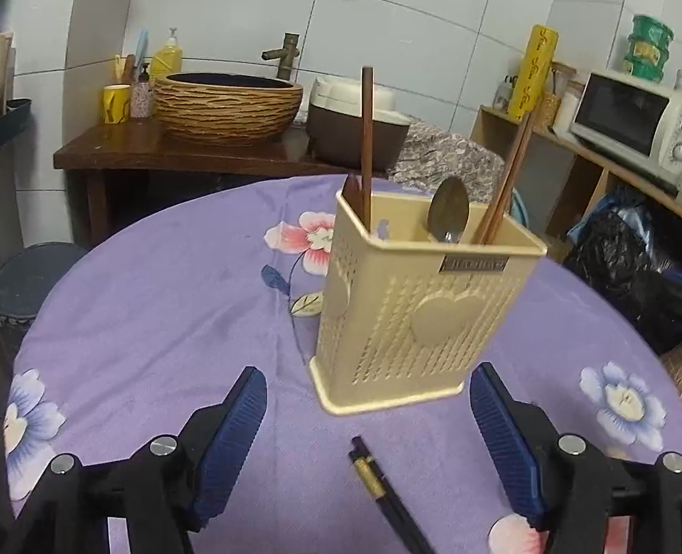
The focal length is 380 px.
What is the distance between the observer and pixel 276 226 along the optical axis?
505mm

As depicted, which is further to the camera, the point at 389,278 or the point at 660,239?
the point at 660,239

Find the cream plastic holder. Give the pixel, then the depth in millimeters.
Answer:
(418, 314), 233 millimeters

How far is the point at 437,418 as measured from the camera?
292 mm

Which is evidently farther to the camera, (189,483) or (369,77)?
(369,77)

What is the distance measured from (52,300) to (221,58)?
0.991 meters

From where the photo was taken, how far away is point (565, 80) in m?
0.977

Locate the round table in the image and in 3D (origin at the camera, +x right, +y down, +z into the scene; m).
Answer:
[152,303], at (-0.182, 0.025, 0.333)

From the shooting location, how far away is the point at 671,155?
619mm

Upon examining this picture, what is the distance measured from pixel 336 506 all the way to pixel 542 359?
11.34 inches

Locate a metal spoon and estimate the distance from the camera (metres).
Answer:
[447, 213], 0.256 metres

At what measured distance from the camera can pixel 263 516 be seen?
199mm

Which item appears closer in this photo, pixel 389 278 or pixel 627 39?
pixel 389 278

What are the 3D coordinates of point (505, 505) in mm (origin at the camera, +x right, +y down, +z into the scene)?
(119, 172, 226)

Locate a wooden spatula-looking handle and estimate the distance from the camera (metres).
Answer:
[366, 147], 0.234 metres

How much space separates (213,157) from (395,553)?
75.0 centimetres

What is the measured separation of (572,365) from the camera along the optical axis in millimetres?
377

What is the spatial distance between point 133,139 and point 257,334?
0.710 m

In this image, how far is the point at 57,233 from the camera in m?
0.782

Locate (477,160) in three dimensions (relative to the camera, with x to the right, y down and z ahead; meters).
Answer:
(0.340, -0.294, 0.880)

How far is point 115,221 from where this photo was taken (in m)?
0.834
